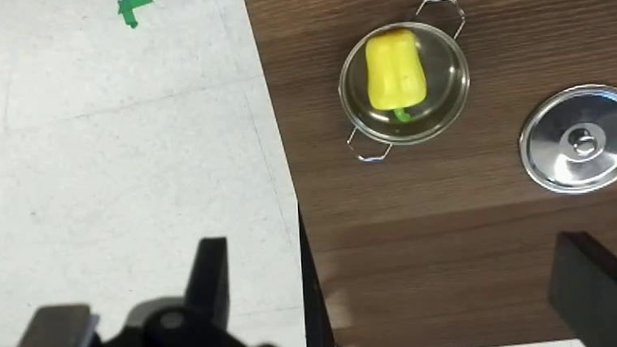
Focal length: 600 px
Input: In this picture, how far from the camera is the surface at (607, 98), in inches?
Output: 19
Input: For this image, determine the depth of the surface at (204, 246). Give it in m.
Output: 0.15
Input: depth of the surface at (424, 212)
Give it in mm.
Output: 555
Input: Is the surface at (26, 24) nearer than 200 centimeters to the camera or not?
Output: yes
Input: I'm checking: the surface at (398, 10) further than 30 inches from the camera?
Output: no
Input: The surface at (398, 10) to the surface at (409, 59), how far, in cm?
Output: 5
